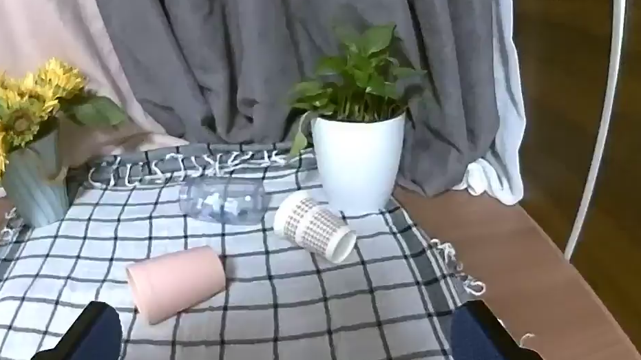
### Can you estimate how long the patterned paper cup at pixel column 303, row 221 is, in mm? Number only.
112

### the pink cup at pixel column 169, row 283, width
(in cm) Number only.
6.5

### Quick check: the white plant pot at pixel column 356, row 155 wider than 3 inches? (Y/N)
Y

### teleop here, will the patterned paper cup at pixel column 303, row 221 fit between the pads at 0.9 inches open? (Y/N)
N

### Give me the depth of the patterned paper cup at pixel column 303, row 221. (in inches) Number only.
21.0

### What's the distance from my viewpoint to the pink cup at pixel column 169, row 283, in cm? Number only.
44.7

